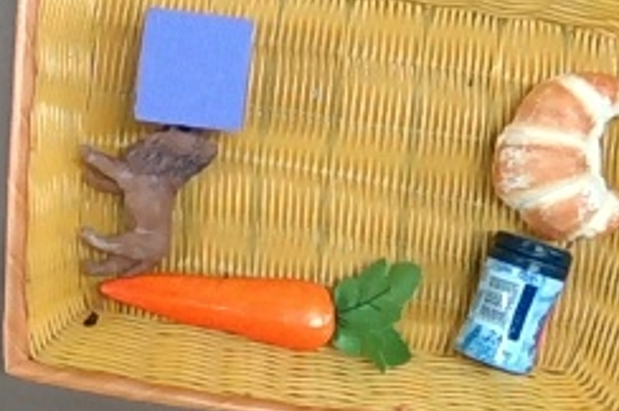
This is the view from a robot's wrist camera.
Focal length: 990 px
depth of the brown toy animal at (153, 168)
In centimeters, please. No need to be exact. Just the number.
58
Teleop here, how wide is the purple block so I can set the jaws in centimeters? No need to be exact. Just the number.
6
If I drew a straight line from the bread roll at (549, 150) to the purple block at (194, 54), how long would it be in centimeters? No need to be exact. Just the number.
21
